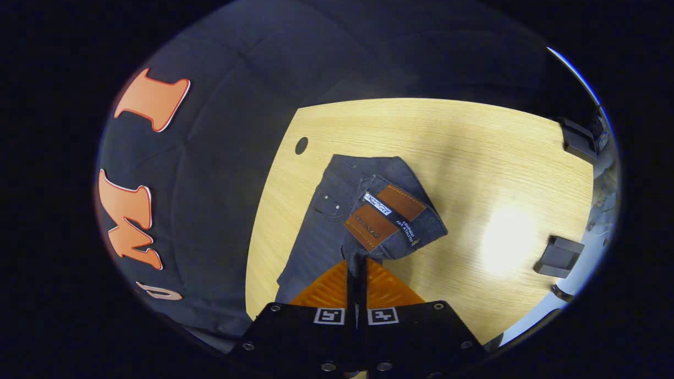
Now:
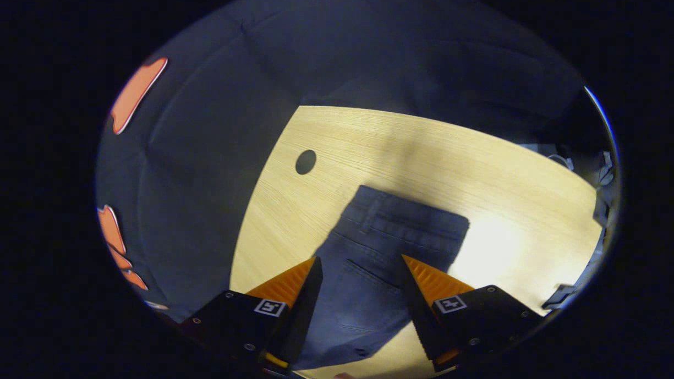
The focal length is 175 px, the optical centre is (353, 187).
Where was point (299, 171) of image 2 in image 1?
[298, 153]
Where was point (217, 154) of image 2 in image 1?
[239, 147]
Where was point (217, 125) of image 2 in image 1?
[237, 126]
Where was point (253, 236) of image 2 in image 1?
[266, 209]
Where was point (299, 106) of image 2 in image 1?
[298, 109]
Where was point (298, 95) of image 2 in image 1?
[296, 101]
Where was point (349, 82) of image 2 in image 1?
[334, 87]
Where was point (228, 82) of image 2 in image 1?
[242, 96]
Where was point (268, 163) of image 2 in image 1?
[278, 153]
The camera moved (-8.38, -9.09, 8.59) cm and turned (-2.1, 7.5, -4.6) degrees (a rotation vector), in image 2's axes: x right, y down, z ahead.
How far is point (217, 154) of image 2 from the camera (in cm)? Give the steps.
Same point in image 1: (239, 147)
Lens distortion: too large to triangulate
Depth ≈ 25.7 cm
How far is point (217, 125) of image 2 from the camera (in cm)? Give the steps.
Same point in image 1: (237, 126)
Lens distortion: too large to triangulate
Depth ≈ 23.0 cm
